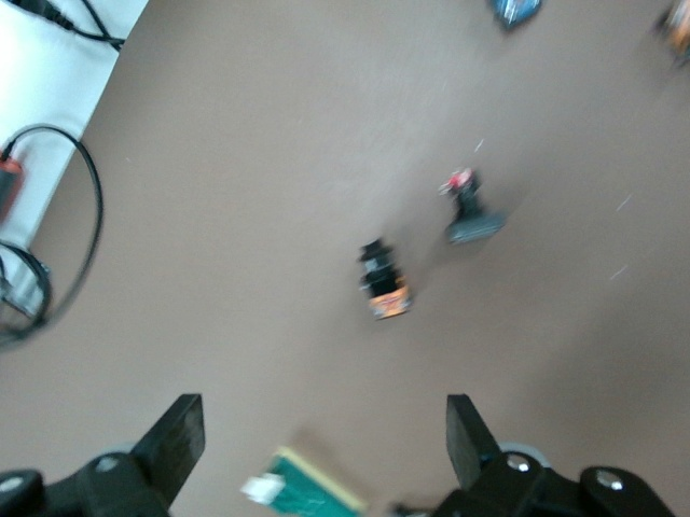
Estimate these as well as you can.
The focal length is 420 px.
Say how the jaws should travel, in their own frame, to arrive at the load switch near (308, 489). I need it in centimeters. Answer: Left by 3.1 cm, down by 23.7 cm and forward by 28.4 cm
